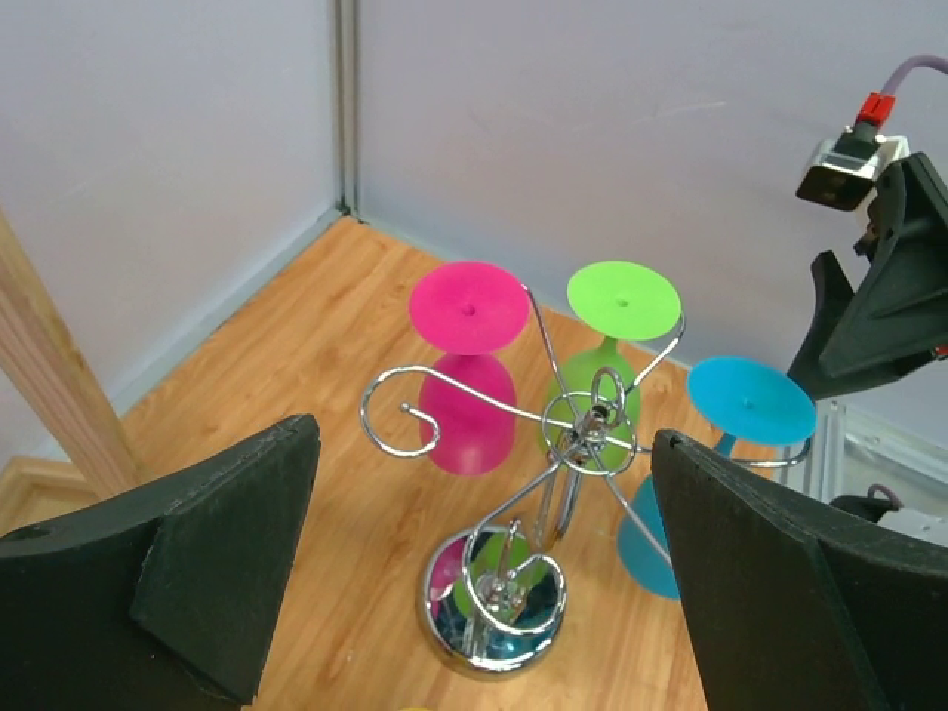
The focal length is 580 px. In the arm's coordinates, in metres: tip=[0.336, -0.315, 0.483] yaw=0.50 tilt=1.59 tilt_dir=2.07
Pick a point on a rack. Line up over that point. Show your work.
Rack: at (496, 608)
Spot straight below the gripper: below the image
Offset right in the image ~ 0.067 m
Offset up in the image ~ 0.093 m
Image right, in the arm's axes = (cos(yaw), sin(yaw)) = (cos(0.50), sin(0.50)) = (0.878, 0.479)
Image up, in the arm's axes = (-sin(yaw), cos(yaw)) = (-0.479, 0.878)
Move = offset right * image right + offset up * image up = 0.067 * (0.878, 0.479) + 0.093 * (-0.479, 0.878) = (0.014, 0.114) m
Goal = tip + move = (0.336, -0.315) + (0.014, 0.114) = (0.350, -0.201) m
Length of the move = sqrt(0.014**2 + 0.114**2) = 0.115 m
Lined up already (within 0.02 m)? 0.115 >= 0.02, so no
